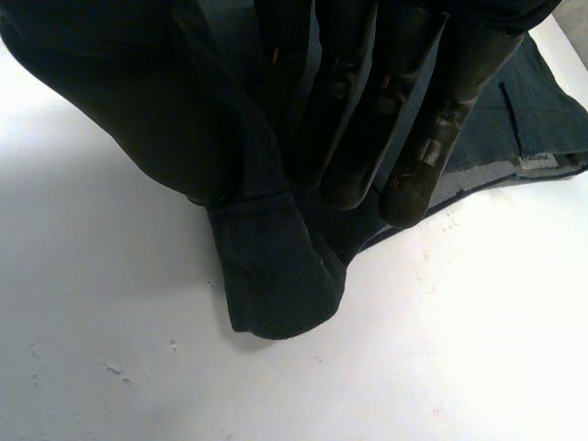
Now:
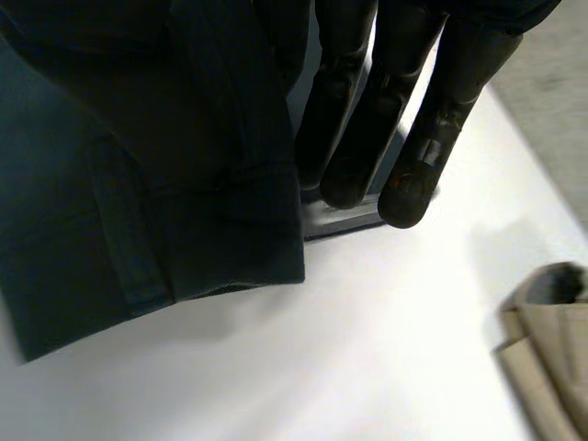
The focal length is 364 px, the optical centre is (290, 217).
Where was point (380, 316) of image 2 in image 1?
[545, 330]
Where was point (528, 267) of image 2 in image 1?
out of view
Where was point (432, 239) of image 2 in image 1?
[577, 249]
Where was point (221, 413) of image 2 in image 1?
[424, 424]
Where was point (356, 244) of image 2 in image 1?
[515, 247]
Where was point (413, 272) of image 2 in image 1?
[567, 284]
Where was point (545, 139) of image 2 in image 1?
out of view
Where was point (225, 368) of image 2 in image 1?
[422, 373]
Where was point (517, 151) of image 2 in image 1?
out of view
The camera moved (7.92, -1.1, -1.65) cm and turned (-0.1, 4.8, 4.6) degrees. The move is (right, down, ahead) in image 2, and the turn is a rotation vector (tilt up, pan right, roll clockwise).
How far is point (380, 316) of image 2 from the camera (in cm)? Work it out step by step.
Same point in image 1: (545, 330)
Lens distortion: small
With the camera's turn undone = (545, 330) rotated by (0.1, -4.8, -4.6) degrees = (509, 305)
Parallax in x = 509 - 380 = 129 px
Pixels from centre = 509 - 290 = 219 px
Depth = (focal length · move right - pixels from centre · move ahead) / parallax = (364 · 7.92 - 219 · (-1.65)) / 129 = (2882.88 - (-361.35)) / 129 = 3244.23 / 129 = 25.1 cm
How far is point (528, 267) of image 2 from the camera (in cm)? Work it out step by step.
Same point in image 1: out of view, so can't triangulate
Depth ≈ 40.4 cm
